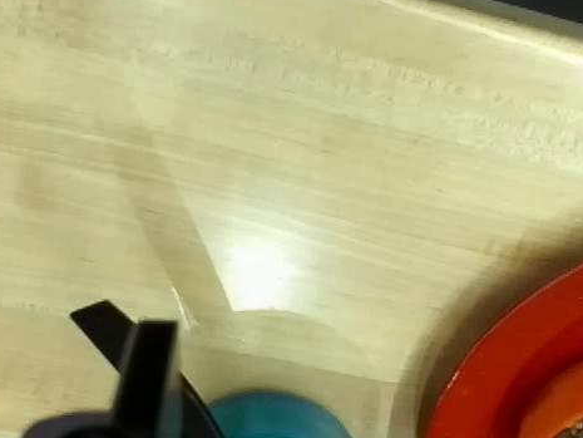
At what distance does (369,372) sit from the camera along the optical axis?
0.458 metres

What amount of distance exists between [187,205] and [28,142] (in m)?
0.073

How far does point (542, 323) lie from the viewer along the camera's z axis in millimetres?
422

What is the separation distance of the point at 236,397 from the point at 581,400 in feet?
0.544

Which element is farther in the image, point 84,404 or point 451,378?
point 84,404

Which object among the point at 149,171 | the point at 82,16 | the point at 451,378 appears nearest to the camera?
the point at 82,16

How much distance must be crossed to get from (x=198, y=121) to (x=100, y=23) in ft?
0.184

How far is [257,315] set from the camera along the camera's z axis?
1.442 ft

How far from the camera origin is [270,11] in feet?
1.210

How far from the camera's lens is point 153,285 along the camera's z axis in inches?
16.89

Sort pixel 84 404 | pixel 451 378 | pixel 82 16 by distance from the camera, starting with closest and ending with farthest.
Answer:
1. pixel 82 16
2. pixel 451 378
3. pixel 84 404

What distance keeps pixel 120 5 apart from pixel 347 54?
9.3 centimetres

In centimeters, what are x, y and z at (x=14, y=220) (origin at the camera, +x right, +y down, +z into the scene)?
(-12.5, 0.1, 41.0)

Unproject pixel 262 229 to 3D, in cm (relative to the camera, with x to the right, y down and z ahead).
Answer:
(-1.3, 0.5, 41.7)

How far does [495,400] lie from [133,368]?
33.9cm

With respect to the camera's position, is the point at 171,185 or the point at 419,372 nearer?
the point at 171,185

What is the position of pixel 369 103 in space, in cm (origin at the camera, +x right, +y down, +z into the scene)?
(3.2, -4.8, 38.9)

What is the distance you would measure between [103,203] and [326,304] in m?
0.115

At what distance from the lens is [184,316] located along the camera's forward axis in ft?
1.438

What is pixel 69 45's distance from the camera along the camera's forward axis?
37.3cm

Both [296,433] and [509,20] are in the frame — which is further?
[296,433]

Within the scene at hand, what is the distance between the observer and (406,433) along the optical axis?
1.570 ft

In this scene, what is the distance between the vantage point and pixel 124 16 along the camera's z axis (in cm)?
36.8
